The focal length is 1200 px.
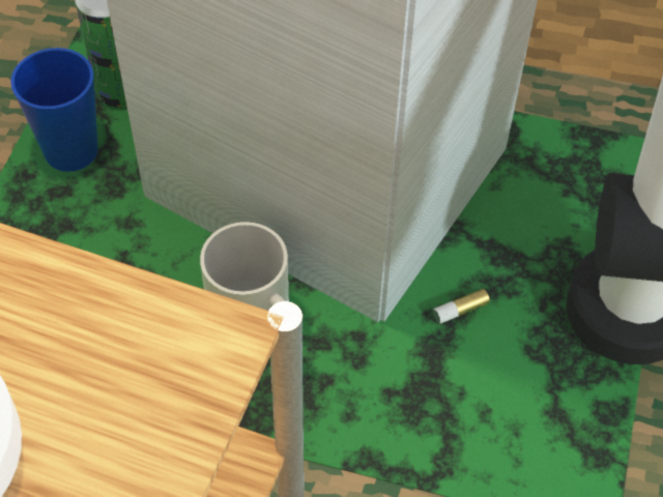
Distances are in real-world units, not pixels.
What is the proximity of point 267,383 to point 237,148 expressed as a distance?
0.674 feet

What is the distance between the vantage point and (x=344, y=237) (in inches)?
39.23

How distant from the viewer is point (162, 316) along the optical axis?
674mm

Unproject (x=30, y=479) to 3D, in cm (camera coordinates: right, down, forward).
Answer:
(-15.5, 11.9, 61.8)

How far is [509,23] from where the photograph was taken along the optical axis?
38.30 inches

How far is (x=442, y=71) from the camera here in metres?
0.872

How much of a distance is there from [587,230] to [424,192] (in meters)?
0.223

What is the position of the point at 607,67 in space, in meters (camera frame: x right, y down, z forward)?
(0.562, -0.368, 2.453)

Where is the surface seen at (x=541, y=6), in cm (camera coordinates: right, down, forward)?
(44.4, -51.2, 254.9)

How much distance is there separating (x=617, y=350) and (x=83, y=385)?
54.1 cm

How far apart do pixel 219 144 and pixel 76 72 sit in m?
0.207

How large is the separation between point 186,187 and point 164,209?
6.1cm

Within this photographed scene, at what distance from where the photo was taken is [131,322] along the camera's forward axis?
0.671m

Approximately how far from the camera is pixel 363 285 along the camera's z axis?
3.403 ft

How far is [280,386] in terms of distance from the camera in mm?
726

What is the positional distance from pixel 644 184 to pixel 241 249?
1.134 ft

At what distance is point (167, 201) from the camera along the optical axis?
1127 millimetres

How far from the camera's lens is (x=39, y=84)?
1.129 metres
